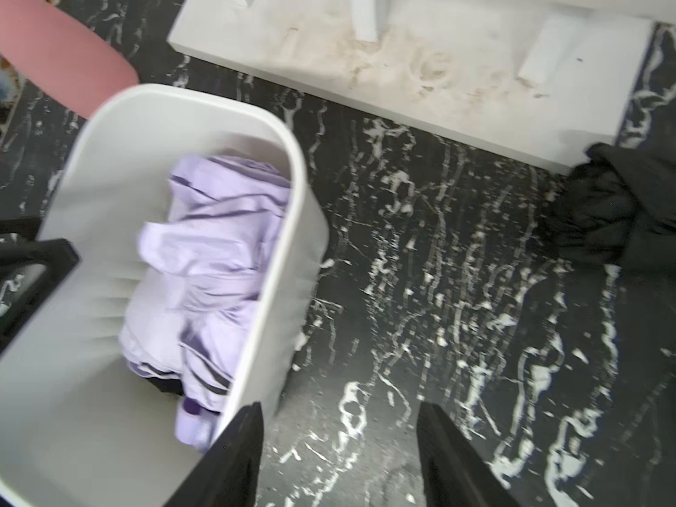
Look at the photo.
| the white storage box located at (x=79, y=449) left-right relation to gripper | left |
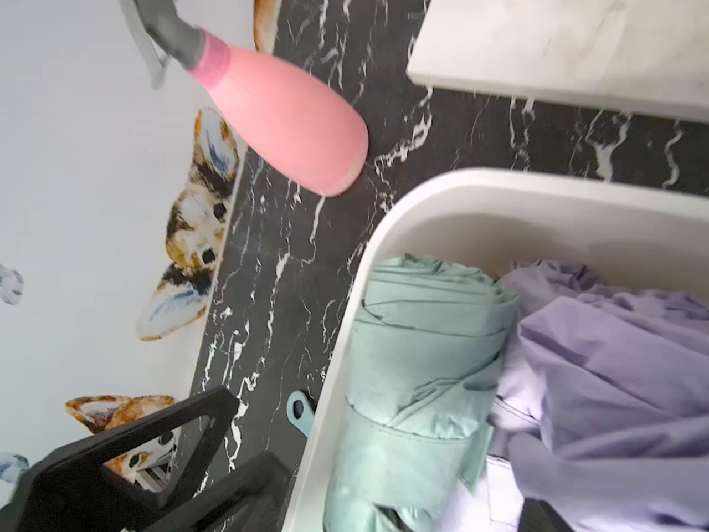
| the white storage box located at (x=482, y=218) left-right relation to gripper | right |
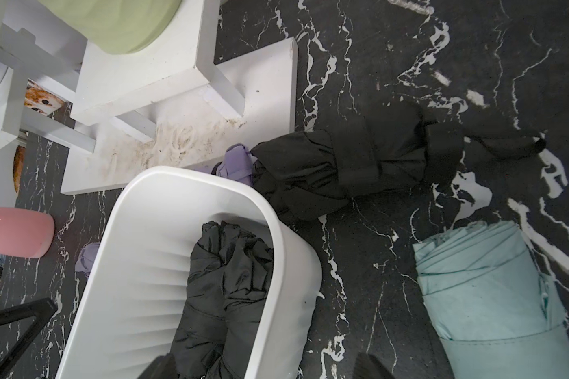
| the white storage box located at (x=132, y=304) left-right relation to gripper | left |
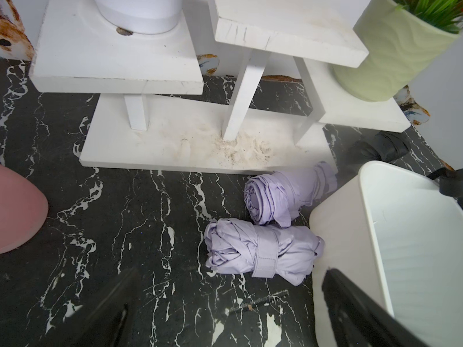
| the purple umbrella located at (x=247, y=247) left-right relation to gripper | right |
